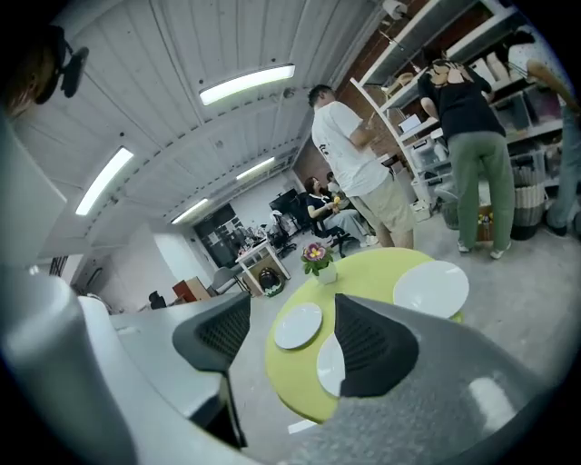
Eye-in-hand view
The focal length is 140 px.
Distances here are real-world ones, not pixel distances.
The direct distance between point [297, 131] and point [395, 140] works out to 9.1 ft.
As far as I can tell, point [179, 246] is 10.9 ft from the camera.
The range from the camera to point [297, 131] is 11.5 ft.
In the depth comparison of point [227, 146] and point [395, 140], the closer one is point [395, 140].
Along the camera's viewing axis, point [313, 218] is 5.9 ft out.
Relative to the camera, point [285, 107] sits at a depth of 7.6 ft.
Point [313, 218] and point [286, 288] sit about 3.6 ft from each other.
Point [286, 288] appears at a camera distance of 6.4 ft.
